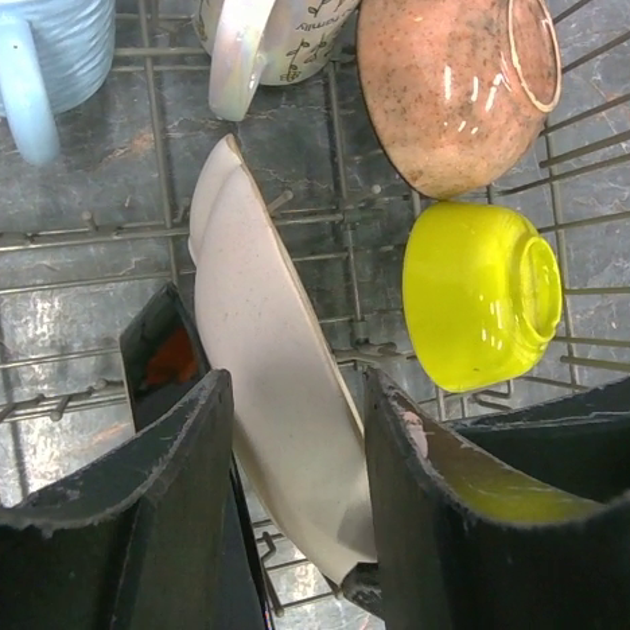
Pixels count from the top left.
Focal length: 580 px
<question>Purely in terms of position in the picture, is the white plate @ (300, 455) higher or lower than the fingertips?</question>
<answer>Lower.</answer>
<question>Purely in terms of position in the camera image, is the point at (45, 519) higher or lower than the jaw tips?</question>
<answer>Lower.</answer>
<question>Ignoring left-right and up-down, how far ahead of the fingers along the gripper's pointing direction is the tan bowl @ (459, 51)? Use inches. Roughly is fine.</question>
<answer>About 7 in.</answer>
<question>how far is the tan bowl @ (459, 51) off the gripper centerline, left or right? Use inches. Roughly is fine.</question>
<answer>Right 3 in.</answer>
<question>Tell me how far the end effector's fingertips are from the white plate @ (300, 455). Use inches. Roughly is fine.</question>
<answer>About 1 in.</answer>
